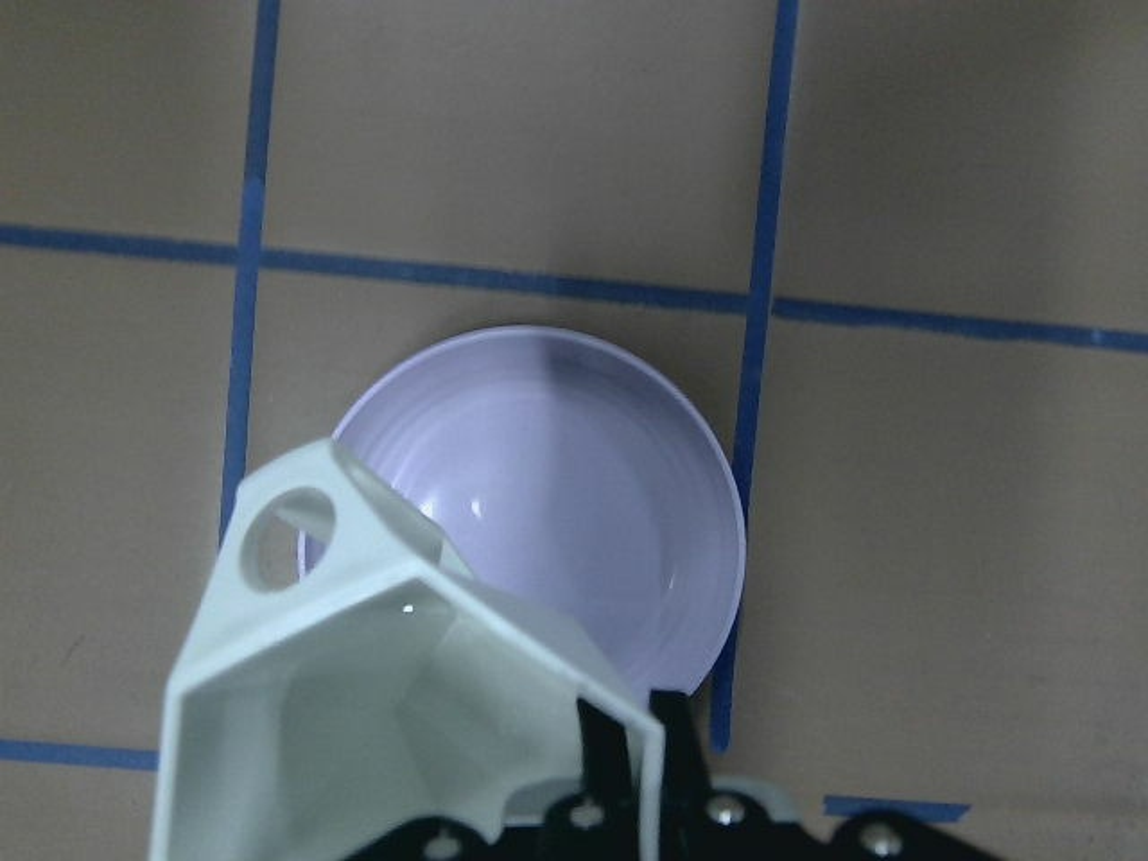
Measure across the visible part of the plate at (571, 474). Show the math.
Actual span ≈ 18.2 cm
Opposite edges: (408, 359), (738, 598)
Span in the image = sqrt((738 - 408)^2 + (598 - 359)^2) = 407 px
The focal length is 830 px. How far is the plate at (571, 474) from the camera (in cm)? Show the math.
Distance from the camera = focal length * actual span / span in the image = 830 * 18.2 / 407 = 37.1 cm
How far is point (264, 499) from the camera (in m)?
0.179
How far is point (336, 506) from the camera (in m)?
0.164
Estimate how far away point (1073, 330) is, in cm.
40.4
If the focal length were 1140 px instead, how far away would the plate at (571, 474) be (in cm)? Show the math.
Distance from the camera = focal length * actual span / span in the image = 1140 * 18.2 / 407 = 51.0 cm
